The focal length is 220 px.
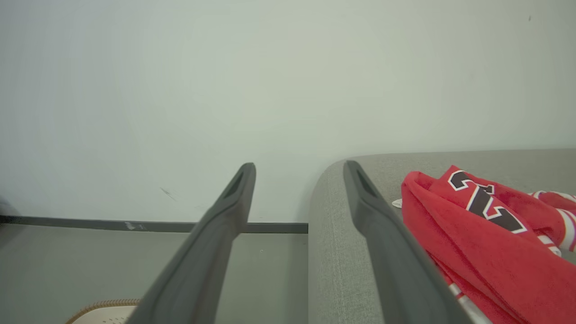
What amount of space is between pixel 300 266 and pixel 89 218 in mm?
759

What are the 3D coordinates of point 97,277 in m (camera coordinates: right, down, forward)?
(-0.551, 0.342, 0.607)

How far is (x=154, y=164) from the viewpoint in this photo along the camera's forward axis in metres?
0.599

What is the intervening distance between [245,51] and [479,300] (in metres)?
0.471

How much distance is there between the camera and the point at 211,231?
0.072m

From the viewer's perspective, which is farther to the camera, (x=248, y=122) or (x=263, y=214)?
(x=263, y=214)

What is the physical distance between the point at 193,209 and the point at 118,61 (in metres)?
0.437

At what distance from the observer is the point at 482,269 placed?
167 mm

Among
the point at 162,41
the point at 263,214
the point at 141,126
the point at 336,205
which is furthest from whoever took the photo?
the point at 263,214

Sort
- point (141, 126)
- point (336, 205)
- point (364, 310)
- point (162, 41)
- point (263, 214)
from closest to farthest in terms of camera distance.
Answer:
1. point (364, 310)
2. point (336, 205)
3. point (162, 41)
4. point (141, 126)
5. point (263, 214)

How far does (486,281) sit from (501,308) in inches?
0.93

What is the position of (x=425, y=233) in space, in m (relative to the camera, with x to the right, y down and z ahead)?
(0.138, 0.075, 0.221)

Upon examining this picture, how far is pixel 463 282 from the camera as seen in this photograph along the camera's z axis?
18.5 cm

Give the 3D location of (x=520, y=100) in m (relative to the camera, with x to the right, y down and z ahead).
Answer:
(0.443, -0.112, 0.405)

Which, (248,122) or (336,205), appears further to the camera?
(248,122)

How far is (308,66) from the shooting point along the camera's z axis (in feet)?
1.385

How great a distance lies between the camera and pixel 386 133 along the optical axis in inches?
18.93

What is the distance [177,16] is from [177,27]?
18mm

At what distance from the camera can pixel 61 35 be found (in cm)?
43.0

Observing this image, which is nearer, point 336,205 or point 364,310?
point 364,310

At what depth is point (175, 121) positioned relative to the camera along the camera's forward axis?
0.520 meters

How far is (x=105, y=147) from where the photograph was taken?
58.3 cm

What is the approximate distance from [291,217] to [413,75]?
1.553 feet
